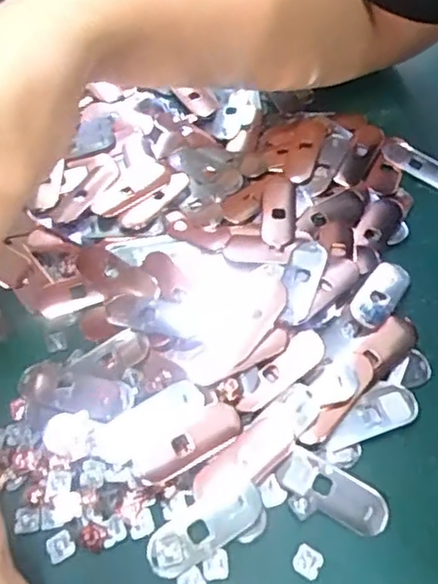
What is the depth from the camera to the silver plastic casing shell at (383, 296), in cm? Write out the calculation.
Edges: (401, 266), (359, 325)
Physical span parallel to the image plane ≈ 3.7 cm
Apparent span = √((401 - 359)² + (325 - 266)²) = 72 px
Focal length ≈ 630 px
Distance = focal length · physical span / apparent span = 630 · 3.7 / 72 = 32.4 cm
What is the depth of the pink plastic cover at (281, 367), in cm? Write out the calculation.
Edges: (241, 413), (320, 337)
Physical span parallel to the image plane ≈ 5.1 cm
Apparent span = √((320 - 241)² + (413 - 337)²) = 110 px
Distance = focal length · physical span / apparent span = 630 · 5.1 / 110 = 29.2 cm
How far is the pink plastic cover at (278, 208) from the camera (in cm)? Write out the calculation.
Edges: (280, 176), (278, 250)
Physical span parallel to the image plane ≈ 4.2 cm
Apparent span = √((280 - 278)² + (250 - 176)²) = 74 px
Distance = focal length · physical span / apparent span = 630 · 4.2 / 74 = 35.8 cm
